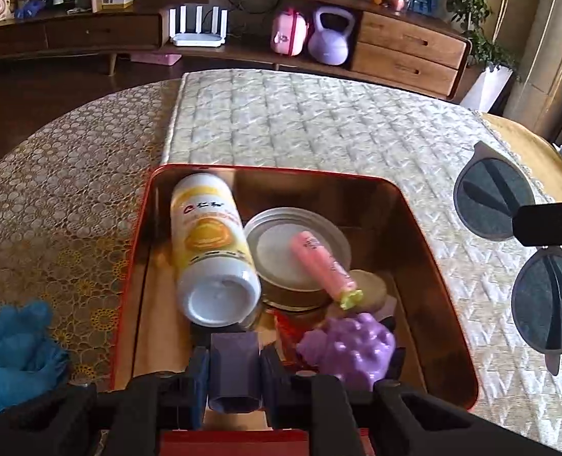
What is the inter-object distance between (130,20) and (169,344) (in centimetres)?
163.7

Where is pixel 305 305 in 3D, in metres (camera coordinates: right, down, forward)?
(0.016, 0.048, 0.235)

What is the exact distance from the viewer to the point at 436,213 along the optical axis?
0.37 metres

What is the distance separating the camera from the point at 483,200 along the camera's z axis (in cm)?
16.9

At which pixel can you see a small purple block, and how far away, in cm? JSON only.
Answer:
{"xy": [233, 371], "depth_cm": 12.2}

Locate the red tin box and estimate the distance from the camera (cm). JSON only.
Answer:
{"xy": [449, 333], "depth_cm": 20.2}

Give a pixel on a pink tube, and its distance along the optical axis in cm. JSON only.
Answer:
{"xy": [321, 270], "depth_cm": 23.0}

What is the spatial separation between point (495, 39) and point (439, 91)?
455mm

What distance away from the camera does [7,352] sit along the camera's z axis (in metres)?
0.16

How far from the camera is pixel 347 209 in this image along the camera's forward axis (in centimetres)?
29.7

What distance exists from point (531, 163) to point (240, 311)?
22.68 inches

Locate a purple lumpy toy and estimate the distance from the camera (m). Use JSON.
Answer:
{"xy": [351, 346], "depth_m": 0.185}

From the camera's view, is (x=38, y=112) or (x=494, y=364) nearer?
(x=494, y=364)

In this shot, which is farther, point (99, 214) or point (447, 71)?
point (447, 71)

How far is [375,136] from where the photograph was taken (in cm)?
46.4

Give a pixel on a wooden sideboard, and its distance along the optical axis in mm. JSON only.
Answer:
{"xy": [238, 38], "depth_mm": 1694}

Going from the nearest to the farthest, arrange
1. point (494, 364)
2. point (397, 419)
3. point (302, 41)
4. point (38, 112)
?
point (397, 419) < point (494, 364) < point (38, 112) < point (302, 41)

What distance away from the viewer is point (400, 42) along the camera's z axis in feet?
4.82

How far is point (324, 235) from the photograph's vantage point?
274mm

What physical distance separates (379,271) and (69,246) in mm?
246

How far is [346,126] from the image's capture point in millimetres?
470

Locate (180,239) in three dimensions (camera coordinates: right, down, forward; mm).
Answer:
(-56, 6, 208)

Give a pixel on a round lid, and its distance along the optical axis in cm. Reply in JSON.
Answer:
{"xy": [284, 249], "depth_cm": 25.9}
